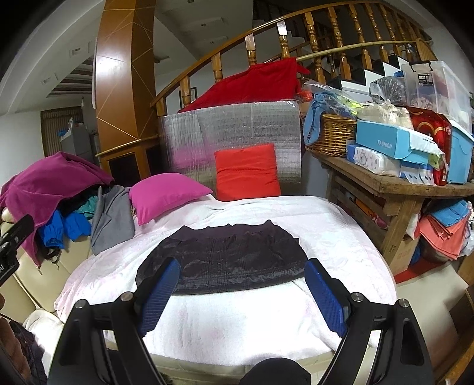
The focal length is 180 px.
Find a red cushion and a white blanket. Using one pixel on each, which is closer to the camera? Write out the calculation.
Red cushion: at (247, 172), depth ≈ 116.5 cm
White blanket: at (237, 326), depth ≈ 39.1 cm
Comparison: 39.1 < 116.5
Closer to the camera: white blanket
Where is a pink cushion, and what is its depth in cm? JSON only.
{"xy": [166, 192], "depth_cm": 84.2}
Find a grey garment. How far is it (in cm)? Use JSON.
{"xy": [111, 216], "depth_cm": 82.6}
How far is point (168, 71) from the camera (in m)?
3.135
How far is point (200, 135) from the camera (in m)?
1.209
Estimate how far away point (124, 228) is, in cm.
82.3
